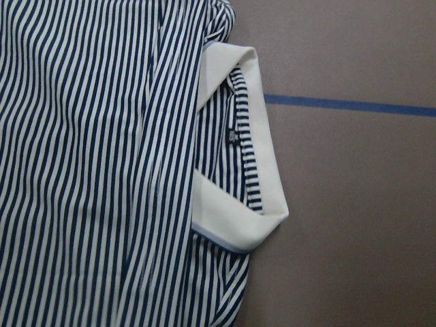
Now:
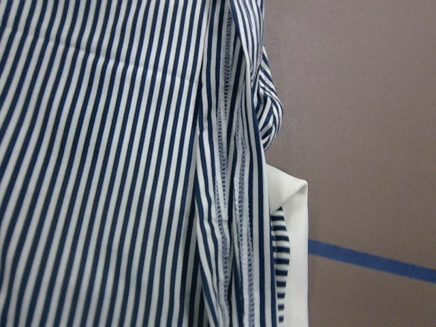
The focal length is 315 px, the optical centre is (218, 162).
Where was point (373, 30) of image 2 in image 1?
out of view
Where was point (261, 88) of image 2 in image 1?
[217, 1]
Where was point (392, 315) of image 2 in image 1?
[355, 137]
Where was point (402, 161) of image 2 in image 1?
[345, 37]
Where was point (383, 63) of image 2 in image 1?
out of view
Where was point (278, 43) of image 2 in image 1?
out of view
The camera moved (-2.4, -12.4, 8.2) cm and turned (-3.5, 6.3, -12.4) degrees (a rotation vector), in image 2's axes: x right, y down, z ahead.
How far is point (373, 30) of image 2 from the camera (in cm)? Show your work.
In image 1: out of view, so can't triangulate
Depth ≈ 28.3 cm
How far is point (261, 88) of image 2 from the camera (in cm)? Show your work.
In image 1: (217, 1)
Lens distortion: small
Without the rotation = (217, 1) rotated by (3.5, -6.3, 12.4) degrees = (220, -24)
Parallax in y = -24 - 88 = -112 px
Pixels from centre = -24 - 162 = -186 px
Depth = (focal length × move down - pixels from centre × move ahead) / parallax = (315 × (-12.4) - (-186) × 8.2) / (-112) = (-3906 - (-1525.2)) / (-112) = -2380.8 / (-112) = 21.3 cm
